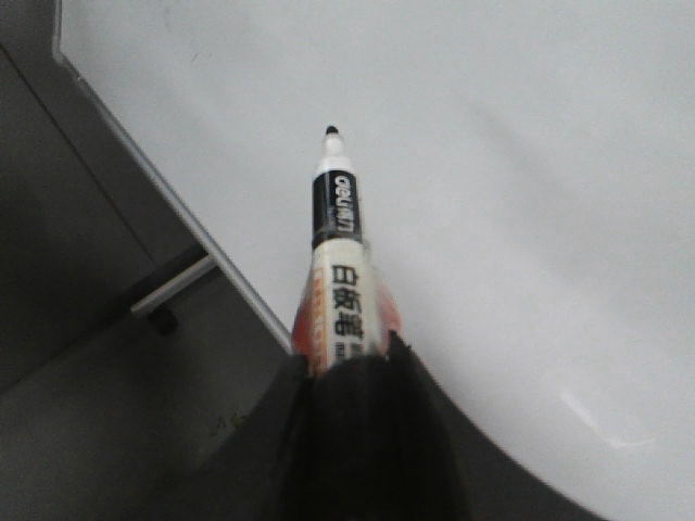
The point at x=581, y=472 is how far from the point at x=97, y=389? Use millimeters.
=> Approximately 1139 mm
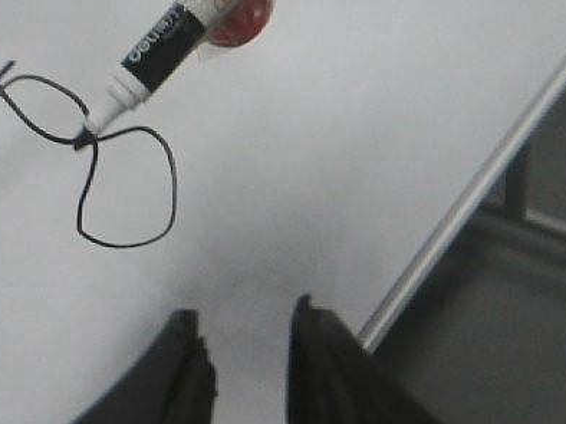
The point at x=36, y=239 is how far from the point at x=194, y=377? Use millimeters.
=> Approximately 277 mm
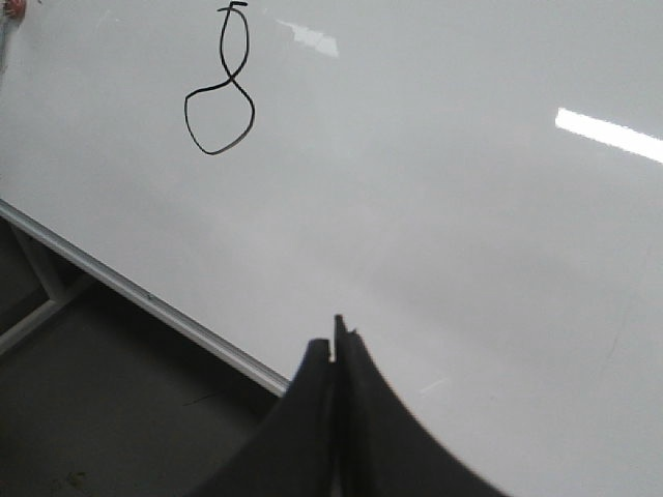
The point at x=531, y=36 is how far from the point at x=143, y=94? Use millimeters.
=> Approximately 326 mm
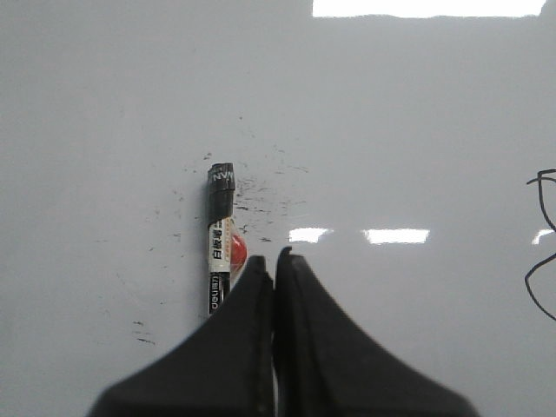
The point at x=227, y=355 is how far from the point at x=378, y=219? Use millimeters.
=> Approximately 282 mm
